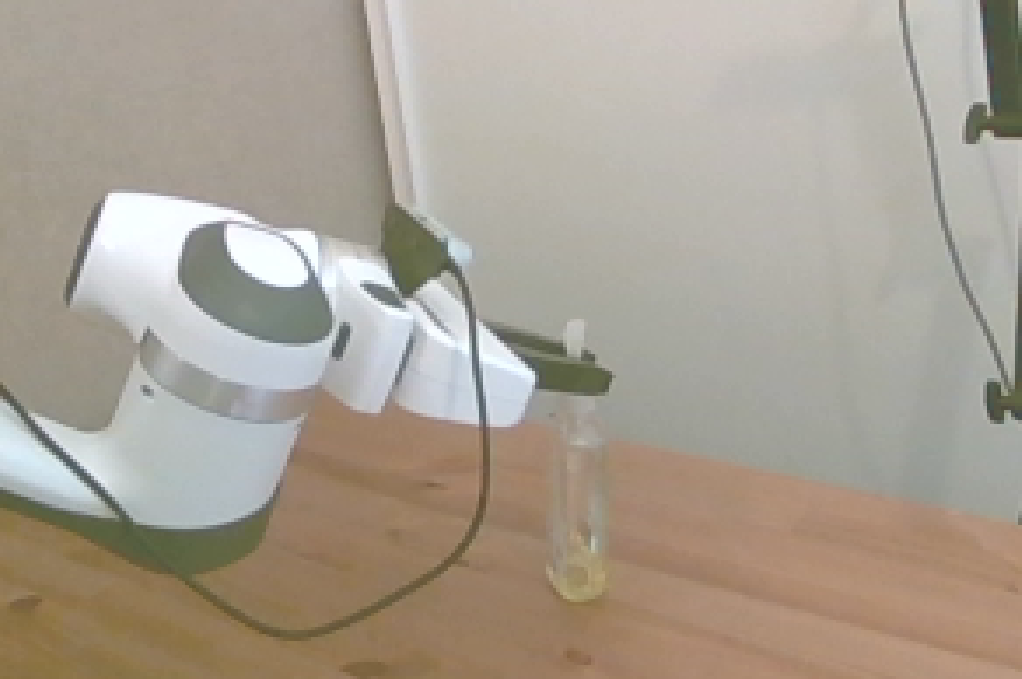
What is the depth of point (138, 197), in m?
0.764
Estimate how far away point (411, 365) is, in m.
0.779
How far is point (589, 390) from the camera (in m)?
0.908
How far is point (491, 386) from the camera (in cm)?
78.2
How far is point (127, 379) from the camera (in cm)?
63.4
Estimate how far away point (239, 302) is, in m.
0.681
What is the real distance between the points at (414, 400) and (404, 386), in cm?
1.0
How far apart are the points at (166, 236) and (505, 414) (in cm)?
21.8
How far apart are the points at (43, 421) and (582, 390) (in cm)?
39.5
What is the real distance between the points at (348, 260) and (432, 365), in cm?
9.0
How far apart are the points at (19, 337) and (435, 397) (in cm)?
26.2
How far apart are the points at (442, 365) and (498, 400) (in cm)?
4.0
